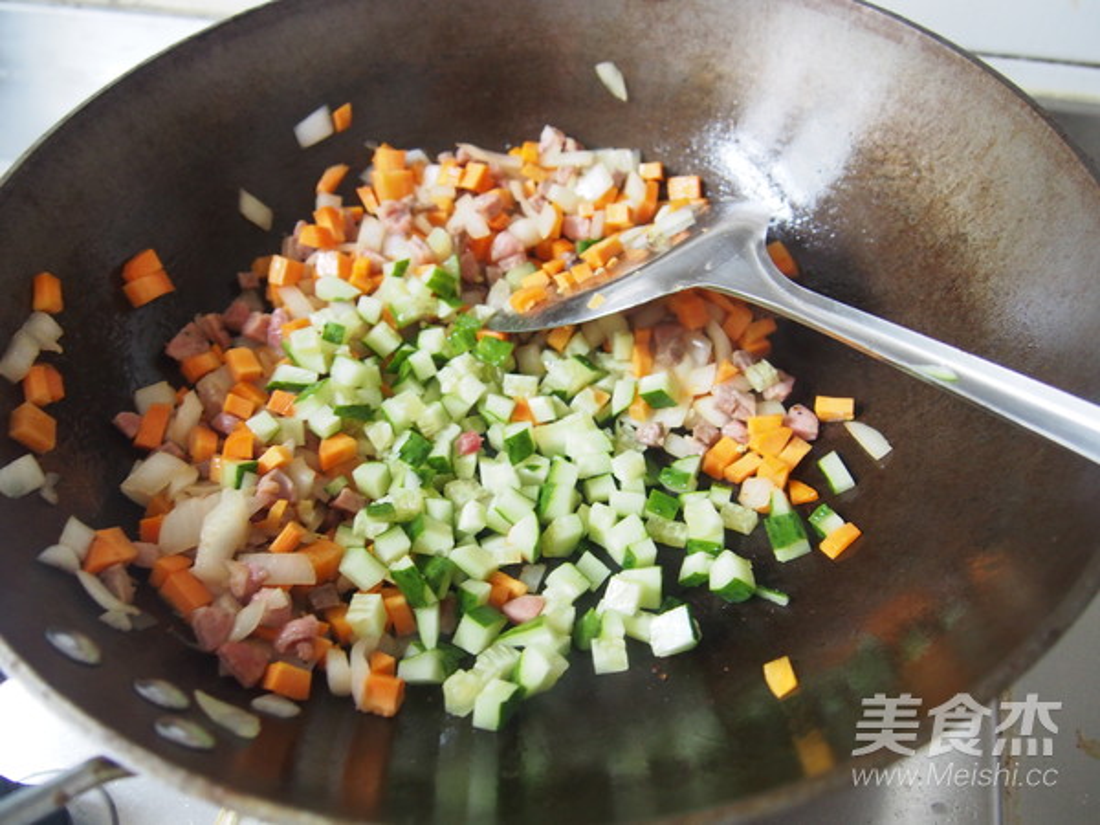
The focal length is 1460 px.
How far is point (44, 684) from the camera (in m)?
0.315
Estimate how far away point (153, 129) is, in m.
0.414
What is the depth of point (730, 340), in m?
0.432
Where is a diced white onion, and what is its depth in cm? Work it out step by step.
Location: (158, 477)
Endpoints: (121, 488), (193, 466)
Span in the image = sqrt((193 - 121)**2 + (488 - 466)**2) = 75 px
Actual span ~ 2.0 cm
Distance from the camera = focal length * actual span / span in the image = 1460 * 2.0 / 75 = 38.9 cm
